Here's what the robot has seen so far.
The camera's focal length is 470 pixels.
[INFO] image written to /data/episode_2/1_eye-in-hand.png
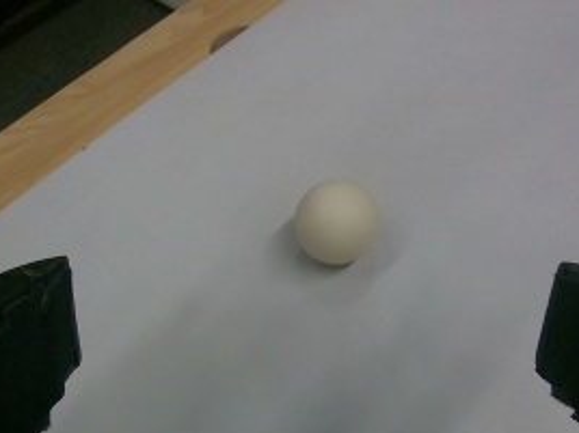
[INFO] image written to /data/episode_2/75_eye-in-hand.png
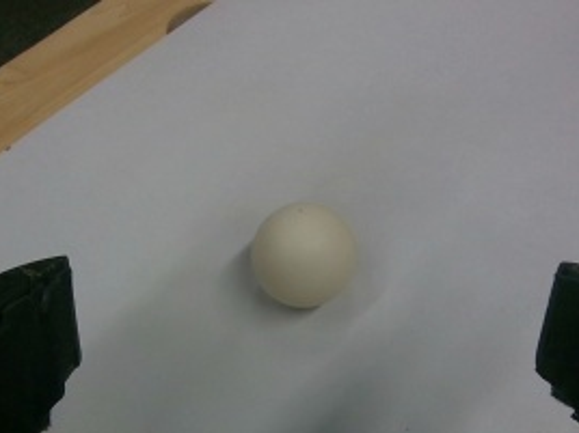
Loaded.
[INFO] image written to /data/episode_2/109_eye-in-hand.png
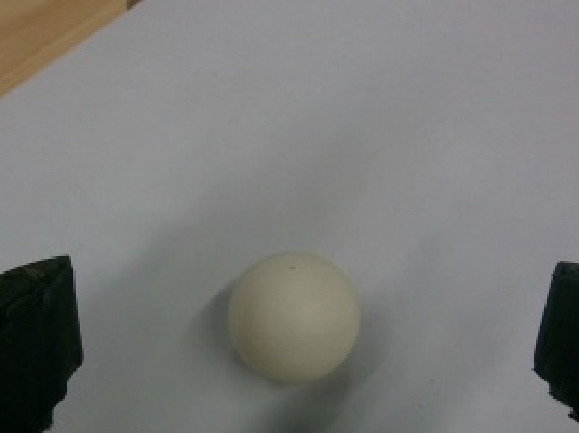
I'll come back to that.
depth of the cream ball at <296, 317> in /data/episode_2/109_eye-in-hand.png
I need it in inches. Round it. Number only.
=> 5
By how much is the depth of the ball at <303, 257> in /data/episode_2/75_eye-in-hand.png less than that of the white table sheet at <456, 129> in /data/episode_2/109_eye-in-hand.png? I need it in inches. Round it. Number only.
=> 1
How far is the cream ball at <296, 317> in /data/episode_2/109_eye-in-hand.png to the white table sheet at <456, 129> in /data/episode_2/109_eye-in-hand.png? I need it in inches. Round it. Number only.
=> 5
